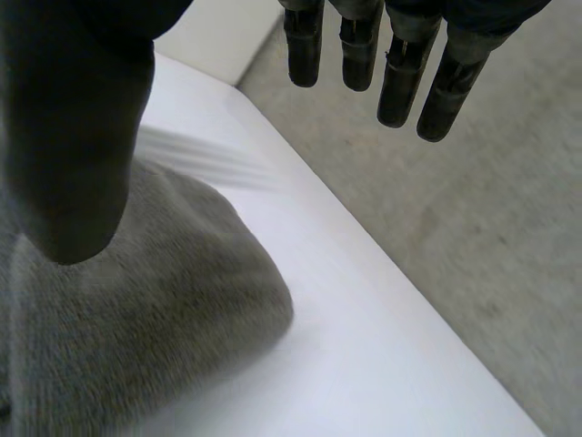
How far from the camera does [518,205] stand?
0.579 metres

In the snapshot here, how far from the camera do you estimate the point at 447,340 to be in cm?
58.3

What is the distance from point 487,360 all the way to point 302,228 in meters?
0.387

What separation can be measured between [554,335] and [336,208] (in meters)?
0.409

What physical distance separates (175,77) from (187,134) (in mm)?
215

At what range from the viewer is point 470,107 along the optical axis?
0.624m

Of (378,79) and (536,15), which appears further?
(378,79)

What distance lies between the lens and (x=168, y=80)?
0.670 meters

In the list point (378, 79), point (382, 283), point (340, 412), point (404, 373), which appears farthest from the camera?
point (378, 79)

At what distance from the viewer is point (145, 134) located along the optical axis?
0.504 metres

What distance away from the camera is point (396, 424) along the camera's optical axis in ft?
1.331

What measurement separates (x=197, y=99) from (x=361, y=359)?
0.538m

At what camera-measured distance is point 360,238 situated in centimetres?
66.7

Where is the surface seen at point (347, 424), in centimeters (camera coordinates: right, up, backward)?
(6.3, -21.8, -37.0)

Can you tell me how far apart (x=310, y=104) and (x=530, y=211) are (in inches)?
19.28

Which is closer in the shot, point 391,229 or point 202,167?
point 202,167

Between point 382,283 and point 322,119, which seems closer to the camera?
point 382,283

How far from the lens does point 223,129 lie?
0.651m

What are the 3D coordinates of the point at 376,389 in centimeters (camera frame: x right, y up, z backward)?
(10.6, -20.7, -42.5)

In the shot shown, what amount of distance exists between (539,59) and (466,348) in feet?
1.591

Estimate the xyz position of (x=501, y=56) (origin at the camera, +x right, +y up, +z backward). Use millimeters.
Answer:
(360, 267, -597)

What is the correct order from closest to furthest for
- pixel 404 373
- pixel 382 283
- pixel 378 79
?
pixel 404 373, pixel 382 283, pixel 378 79

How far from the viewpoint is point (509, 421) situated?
1.702 feet
